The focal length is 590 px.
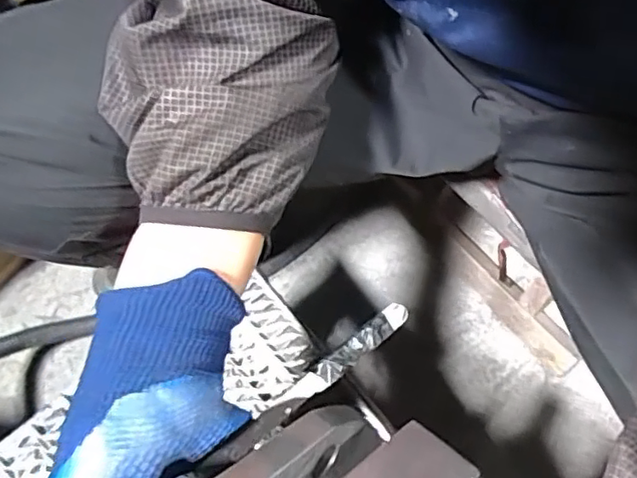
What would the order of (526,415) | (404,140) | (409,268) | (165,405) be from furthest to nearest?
(409,268), (526,415), (404,140), (165,405)

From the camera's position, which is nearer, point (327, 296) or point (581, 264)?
point (581, 264)

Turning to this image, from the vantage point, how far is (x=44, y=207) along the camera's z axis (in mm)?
343

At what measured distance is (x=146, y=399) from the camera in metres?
0.28

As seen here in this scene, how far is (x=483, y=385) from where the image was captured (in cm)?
64.1

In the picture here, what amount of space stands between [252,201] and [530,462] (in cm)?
45.8

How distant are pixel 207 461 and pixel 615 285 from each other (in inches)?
9.05

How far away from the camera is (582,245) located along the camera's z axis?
1.134 ft

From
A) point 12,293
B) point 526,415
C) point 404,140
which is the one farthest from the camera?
point 12,293

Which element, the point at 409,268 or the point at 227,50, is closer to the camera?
the point at 227,50

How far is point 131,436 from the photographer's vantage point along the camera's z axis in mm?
276

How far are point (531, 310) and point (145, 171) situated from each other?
0.46 m

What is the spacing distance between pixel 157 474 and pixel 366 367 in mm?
410

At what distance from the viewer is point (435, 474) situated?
0.974 ft

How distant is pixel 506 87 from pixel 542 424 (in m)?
0.42

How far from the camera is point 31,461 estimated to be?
0.50 m

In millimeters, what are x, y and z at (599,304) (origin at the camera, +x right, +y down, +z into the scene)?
(159, 36, 319)

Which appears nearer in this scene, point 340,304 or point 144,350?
point 144,350

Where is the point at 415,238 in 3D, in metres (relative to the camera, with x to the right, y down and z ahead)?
(0.123, -0.003, 0.715)

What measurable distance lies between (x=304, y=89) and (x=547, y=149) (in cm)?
15.0

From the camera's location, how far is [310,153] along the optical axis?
331 mm

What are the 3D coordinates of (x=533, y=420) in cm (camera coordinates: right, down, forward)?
(23.0, 18.8, 61.9)

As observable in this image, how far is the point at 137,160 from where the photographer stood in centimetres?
30.4
